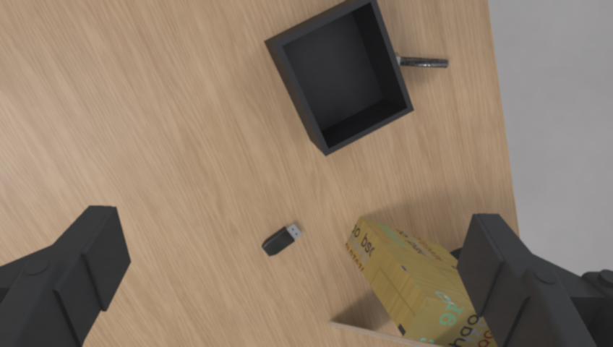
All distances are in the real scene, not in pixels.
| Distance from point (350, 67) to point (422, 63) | 6.4 centimetres |
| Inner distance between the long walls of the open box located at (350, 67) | 7.0 centimetres |
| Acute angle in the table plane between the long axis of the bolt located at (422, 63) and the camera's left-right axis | 4° |
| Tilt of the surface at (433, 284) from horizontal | 90° |
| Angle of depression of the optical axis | 67° |
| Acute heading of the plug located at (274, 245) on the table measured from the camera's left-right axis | 33° |
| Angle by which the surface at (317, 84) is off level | 0° |
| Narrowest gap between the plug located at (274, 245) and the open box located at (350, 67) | 7.9 centimetres |
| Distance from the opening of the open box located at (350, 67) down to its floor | 4.6 centimetres |
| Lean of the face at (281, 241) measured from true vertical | 90° |
